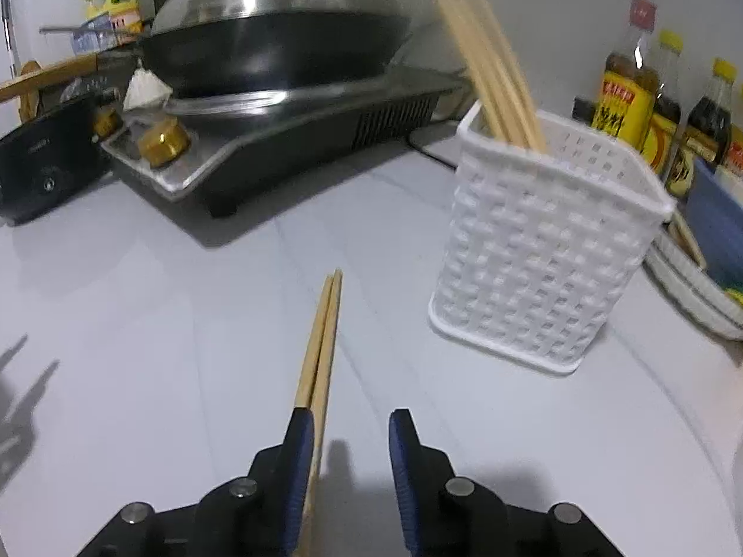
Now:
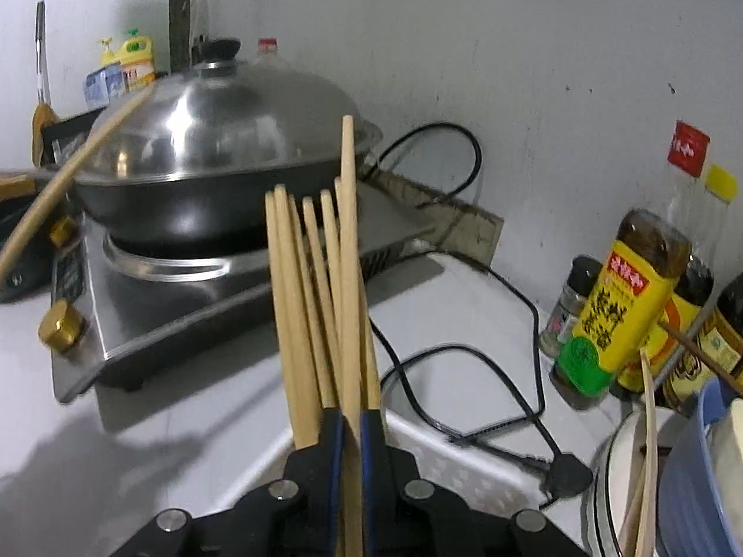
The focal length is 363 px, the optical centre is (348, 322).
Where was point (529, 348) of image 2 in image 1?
hidden
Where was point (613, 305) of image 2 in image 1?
[613, 115]
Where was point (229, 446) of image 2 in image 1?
[334, 234]
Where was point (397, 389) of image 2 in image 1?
hidden
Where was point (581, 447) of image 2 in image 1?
hidden
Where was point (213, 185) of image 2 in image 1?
[307, 19]
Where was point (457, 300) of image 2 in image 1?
hidden
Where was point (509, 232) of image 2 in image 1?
hidden
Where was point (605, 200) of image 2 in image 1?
[587, 64]
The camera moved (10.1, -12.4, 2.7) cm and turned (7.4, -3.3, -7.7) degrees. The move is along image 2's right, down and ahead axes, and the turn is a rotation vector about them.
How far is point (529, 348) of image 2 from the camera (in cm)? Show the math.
Same point in image 1: hidden, so can't triangulate
Depth by eye ~ 34.6 cm
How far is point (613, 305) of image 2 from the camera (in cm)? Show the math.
Same point in image 1: (613, 115)
Lens distortion: too large to triangulate
Depth by eye ~ 22.4 cm
